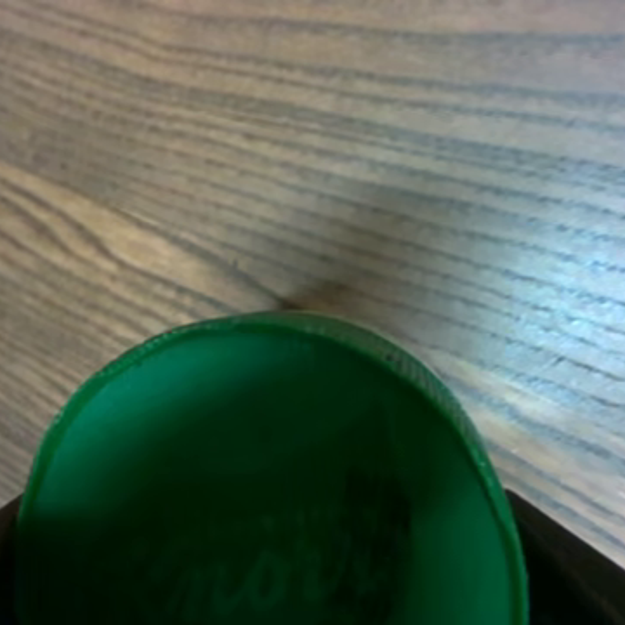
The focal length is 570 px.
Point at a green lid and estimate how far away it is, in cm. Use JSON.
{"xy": [266, 492], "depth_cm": 7.1}
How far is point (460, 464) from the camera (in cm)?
6.6
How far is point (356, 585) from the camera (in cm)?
6.9
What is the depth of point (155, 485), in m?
0.073
